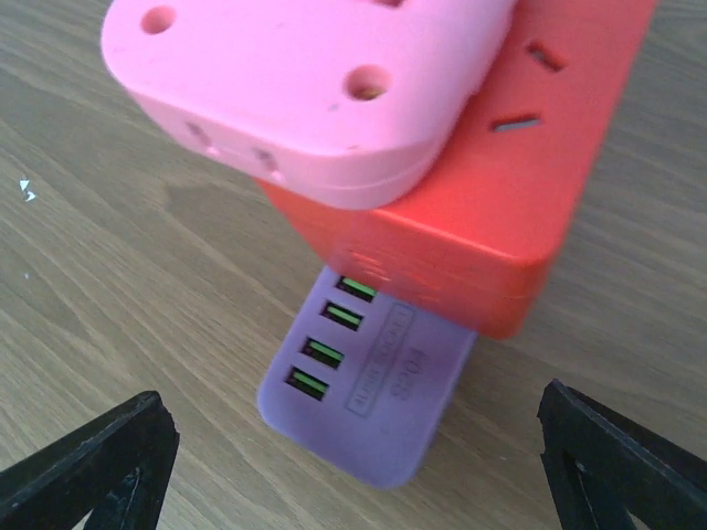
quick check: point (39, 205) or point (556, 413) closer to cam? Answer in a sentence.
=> Comparing point (39, 205) with point (556, 413), the nearer to the camera is point (556, 413).
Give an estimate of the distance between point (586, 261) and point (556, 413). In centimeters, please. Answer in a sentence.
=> The distance separating point (586, 261) and point (556, 413) is roughly 8.0 cm.
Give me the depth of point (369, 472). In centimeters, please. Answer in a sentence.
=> Along the camera's viewing axis, point (369, 472) is 11.0 cm out.
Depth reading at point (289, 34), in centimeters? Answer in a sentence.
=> Relative to the camera, point (289, 34) sits at a depth of 6.0 cm.
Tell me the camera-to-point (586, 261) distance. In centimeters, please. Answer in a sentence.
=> The distance between the lens and point (586, 261) is 15.0 cm.
